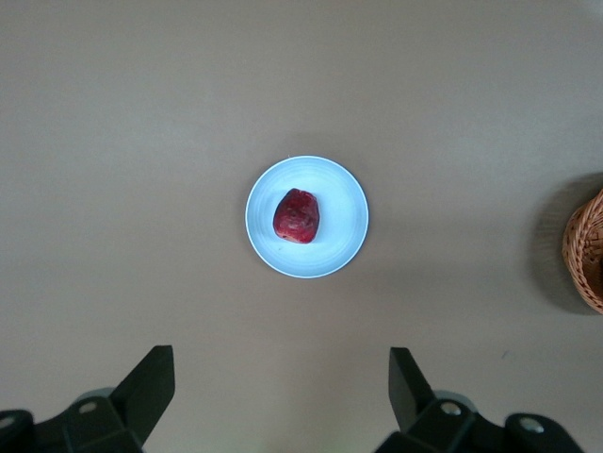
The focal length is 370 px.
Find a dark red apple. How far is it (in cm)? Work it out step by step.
Location: (296, 216)
Edge pixels: (289, 239), (305, 192)
Size in pixels = √((305 − 289)² + (239 − 192)²) = 50 px
Real size ≈ 7.6 cm
Distance from the camera = focal length × real size / size in pixels = 370 × 7.6 / 50 = 56.2 cm
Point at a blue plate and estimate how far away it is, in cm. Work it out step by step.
Location: (337, 241)
Edge pixels: (246, 217), (367, 217)
Size in pixels = 367 − 246 = 121 px
Real size ≈ 19.8 cm
Distance from the camera = focal length × real size / size in pixels = 370 × 19.8 / 121 = 60.5 cm
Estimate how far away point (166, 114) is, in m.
0.590
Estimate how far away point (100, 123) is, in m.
0.591
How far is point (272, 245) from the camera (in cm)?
60.9
